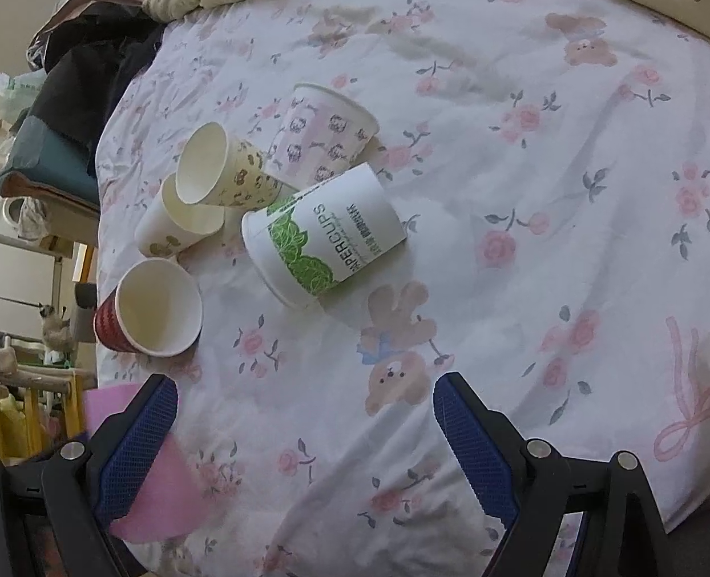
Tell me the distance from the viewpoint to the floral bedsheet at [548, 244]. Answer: Approx. 6.8 inches.
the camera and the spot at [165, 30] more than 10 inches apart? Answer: Yep.
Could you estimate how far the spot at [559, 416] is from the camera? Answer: Approx. 5.7 inches.
